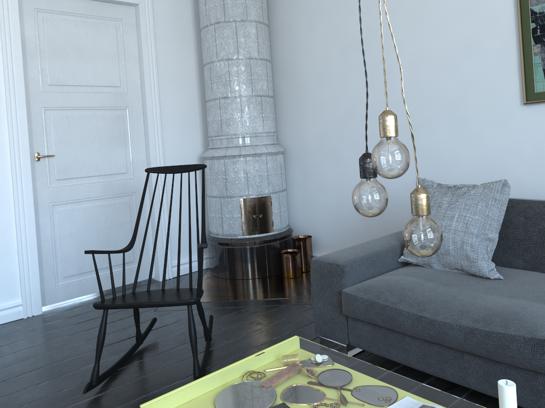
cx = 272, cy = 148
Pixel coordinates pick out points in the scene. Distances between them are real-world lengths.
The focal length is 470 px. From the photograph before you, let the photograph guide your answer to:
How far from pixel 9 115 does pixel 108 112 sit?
744 mm

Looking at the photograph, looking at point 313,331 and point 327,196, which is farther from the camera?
point 327,196

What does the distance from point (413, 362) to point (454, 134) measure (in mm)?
1542

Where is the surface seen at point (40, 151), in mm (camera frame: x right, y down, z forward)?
(-1713, 25, 3464)

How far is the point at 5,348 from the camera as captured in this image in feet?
9.11

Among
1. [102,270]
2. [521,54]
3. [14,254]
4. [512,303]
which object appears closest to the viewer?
[512,303]

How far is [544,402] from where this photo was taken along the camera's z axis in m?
1.63

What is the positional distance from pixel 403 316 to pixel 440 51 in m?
1.81

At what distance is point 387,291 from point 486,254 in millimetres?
524

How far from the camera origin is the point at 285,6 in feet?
13.6

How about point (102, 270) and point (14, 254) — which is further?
point (102, 270)

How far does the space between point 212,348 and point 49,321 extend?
1347mm

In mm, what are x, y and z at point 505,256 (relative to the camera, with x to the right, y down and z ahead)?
(1187, 552, 2390)

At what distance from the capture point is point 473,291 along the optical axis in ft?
6.80

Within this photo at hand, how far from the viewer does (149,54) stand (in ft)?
13.1

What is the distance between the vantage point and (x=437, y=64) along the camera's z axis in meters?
3.09

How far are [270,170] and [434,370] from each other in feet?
7.31

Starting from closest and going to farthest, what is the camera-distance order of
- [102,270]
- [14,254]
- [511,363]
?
[511,363], [14,254], [102,270]

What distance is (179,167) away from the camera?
2.95 m

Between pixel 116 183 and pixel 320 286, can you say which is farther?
pixel 116 183

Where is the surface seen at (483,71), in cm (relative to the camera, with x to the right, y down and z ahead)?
(129, -47, 287)

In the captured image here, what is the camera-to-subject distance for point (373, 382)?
34.1 ft

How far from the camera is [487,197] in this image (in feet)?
7.76
